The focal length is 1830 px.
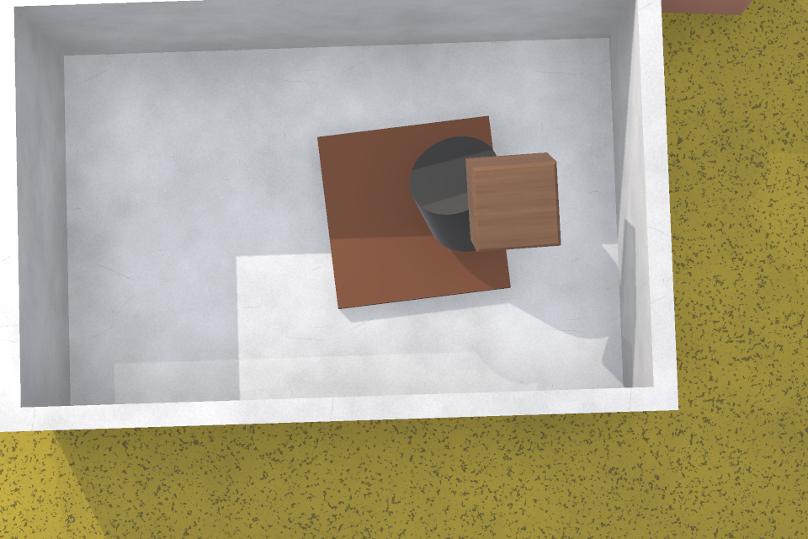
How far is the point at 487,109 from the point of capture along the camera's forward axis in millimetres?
932

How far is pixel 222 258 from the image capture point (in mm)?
928

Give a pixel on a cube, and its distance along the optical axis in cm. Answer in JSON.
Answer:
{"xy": [513, 201], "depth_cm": 82.9}

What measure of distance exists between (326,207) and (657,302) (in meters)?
0.20

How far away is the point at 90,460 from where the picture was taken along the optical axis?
0.92m

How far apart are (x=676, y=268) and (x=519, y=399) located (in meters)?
0.16

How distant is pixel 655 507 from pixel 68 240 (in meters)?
0.33

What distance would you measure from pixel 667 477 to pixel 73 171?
339 millimetres

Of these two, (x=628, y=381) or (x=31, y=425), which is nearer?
(x=31, y=425)

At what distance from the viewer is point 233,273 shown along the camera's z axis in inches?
36.50

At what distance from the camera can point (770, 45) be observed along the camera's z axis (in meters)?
0.94

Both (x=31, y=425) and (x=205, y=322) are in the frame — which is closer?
(x=31, y=425)

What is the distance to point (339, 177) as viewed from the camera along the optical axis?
0.92 metres

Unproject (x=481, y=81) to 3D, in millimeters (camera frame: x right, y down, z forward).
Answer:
(39, -96, 933)

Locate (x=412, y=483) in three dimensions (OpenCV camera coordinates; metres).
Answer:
(0.004, 0.108, 0.922)

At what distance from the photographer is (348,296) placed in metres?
0.92

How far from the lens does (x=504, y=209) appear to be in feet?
2.72
